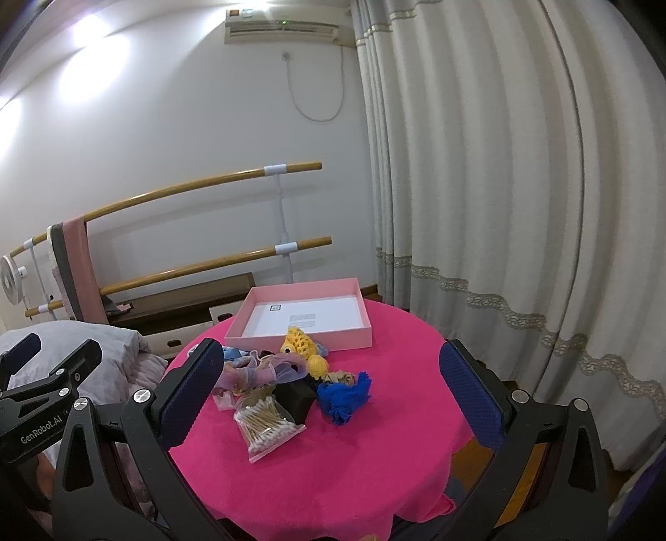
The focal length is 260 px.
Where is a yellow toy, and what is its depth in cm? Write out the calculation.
Pixel: (296, 342)
Edges: (285, 336), (328, 370)
Span in pixels = sqrt((328 - 285)^2 + (370 - 336)^2) = 55 px
True span ≈ 9.1 cm
Distance = focal length * true span / span in pixels = 260 * 9.1 / 55 = 43.0 cm
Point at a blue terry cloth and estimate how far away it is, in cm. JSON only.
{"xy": [338, 400], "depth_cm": 32.0}
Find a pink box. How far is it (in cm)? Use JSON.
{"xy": [336, 316], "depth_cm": 61.0}
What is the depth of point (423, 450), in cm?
26.1
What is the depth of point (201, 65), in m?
1.18
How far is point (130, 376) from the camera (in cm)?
55.0
